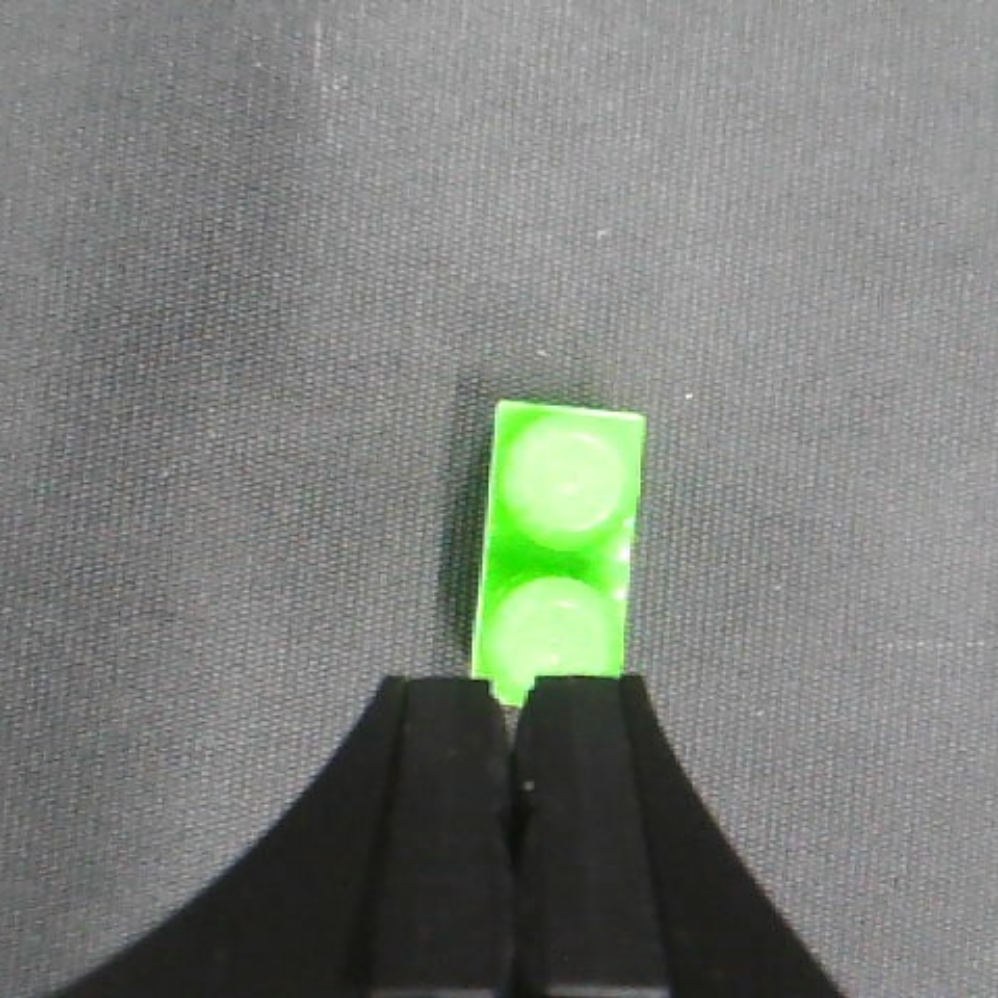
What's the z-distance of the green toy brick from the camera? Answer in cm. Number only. 20.0
